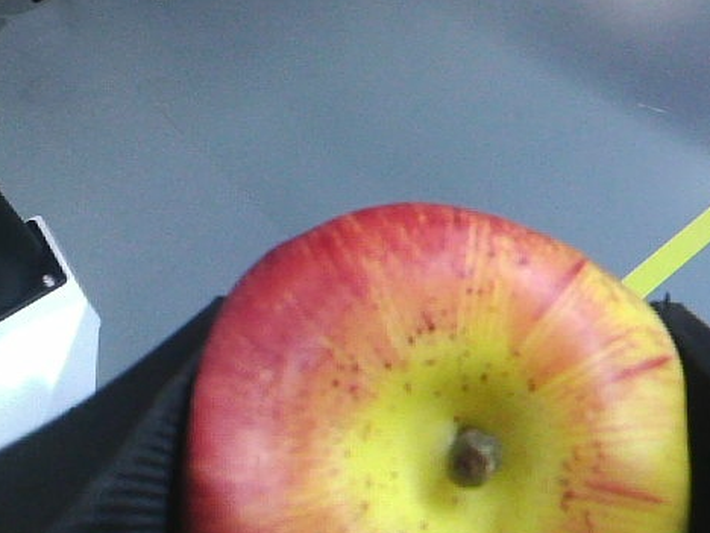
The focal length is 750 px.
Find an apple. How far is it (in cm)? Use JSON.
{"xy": [428, 380], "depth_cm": 9.2}
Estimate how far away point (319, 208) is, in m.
1.66
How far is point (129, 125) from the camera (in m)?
1.98
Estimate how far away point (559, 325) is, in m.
0.09
